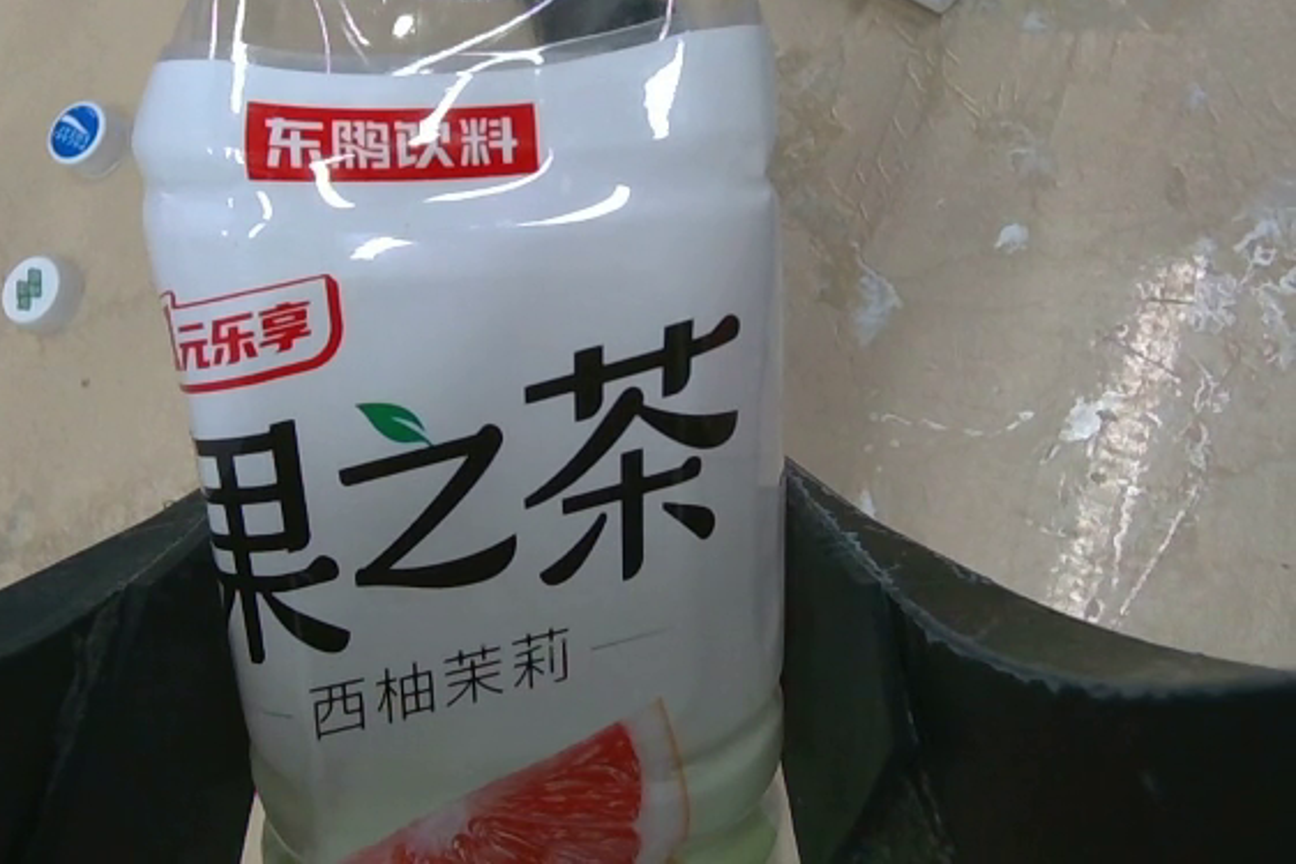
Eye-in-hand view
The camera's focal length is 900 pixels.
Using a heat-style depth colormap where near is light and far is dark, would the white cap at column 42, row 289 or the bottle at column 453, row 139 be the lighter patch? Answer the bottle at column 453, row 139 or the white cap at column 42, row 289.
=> the bottle
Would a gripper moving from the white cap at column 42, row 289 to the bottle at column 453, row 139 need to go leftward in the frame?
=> no
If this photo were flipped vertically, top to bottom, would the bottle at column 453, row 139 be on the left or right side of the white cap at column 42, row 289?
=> right
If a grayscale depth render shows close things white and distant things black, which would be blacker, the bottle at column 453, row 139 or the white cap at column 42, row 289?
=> the white cap
